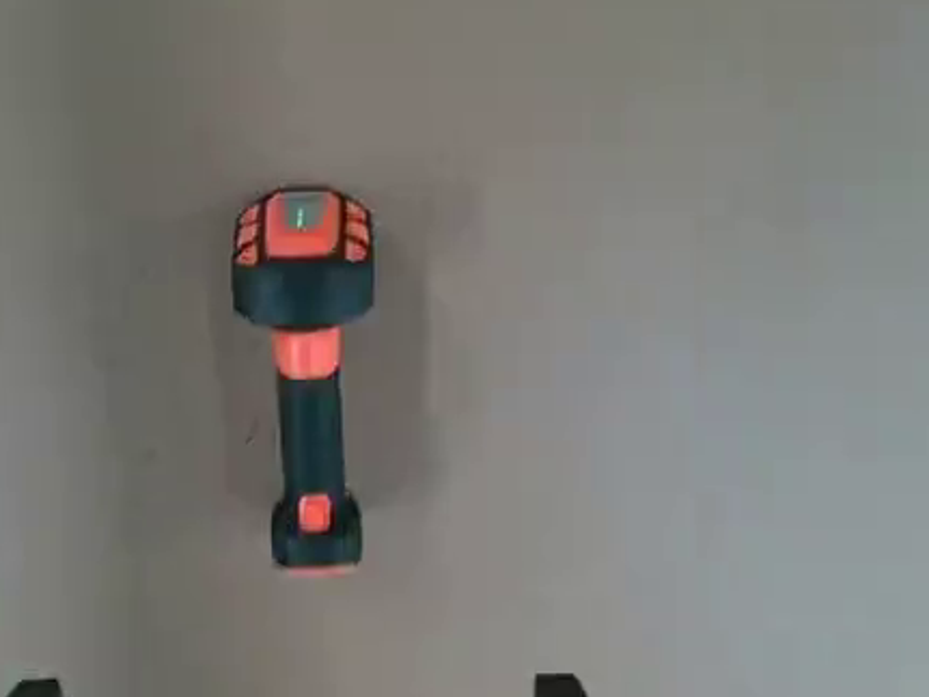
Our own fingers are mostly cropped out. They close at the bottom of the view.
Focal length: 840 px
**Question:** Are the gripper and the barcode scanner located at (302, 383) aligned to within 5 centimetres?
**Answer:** yes

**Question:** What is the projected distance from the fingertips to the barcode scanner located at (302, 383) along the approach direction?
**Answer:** 9.9 inches forward.

